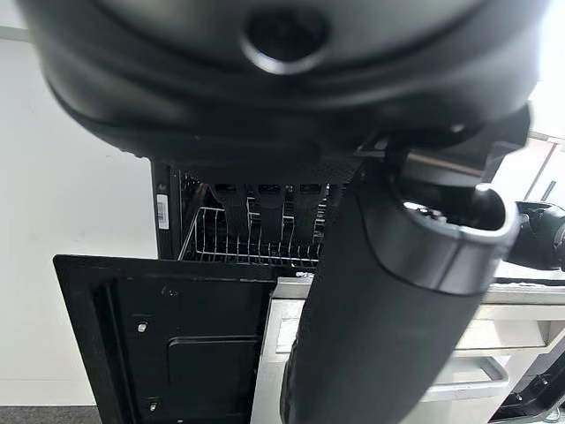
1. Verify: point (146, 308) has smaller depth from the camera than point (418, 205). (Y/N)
N.
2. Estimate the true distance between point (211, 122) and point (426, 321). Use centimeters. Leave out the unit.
6.7
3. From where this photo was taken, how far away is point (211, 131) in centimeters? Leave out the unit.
6.2
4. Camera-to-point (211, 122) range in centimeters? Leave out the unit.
6.0
